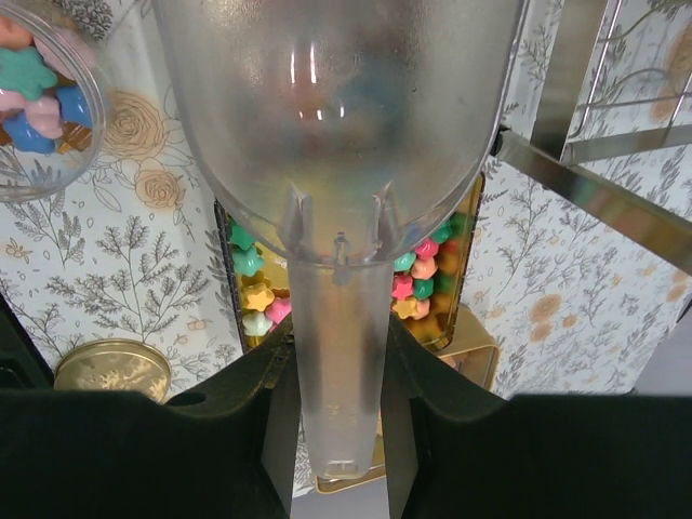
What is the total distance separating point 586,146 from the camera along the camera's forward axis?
0.901ft

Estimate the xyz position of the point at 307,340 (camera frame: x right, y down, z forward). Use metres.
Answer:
(-0.010, 0.019, 0.106)

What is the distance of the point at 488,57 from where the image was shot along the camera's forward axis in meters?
0.073

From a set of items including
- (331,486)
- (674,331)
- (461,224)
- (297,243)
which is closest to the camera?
(297,243)

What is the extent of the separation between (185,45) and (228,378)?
2.45 inches

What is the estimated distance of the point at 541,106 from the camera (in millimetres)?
259

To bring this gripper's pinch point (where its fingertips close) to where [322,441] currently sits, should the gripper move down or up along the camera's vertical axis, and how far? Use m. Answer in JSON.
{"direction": "down", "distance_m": 0.033}

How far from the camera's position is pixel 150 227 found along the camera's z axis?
0.283 meters

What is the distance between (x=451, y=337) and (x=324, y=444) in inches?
9.99

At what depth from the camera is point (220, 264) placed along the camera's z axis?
1.031 ft

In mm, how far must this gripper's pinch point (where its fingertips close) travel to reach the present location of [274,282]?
188

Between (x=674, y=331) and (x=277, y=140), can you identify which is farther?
(x=674, y=331)

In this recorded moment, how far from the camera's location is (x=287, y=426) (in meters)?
0.096

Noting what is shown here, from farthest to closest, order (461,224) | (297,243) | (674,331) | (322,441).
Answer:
1. (674,331)
2. (461,224)
3. (322,441)
4. (297,243)

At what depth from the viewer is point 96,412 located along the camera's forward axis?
3.4cm

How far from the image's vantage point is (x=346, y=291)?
95 mm

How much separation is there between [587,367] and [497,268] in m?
0.285

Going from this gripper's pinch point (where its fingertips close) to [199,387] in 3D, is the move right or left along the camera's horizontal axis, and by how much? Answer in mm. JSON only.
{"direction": "left", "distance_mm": 27}

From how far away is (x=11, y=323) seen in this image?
29.3 cm

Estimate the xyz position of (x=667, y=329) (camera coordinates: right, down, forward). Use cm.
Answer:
(44.9, 9.1, 58.7)

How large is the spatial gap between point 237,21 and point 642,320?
641mm

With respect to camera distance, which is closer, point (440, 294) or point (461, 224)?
point (461, 224)

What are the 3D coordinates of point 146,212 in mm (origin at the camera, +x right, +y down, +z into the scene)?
(-131, -34, 276)

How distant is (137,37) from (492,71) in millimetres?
217

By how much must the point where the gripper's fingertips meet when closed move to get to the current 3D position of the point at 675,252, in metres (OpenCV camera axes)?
(0.161, -0.025, 0.054)

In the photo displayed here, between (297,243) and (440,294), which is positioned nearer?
(297,243)
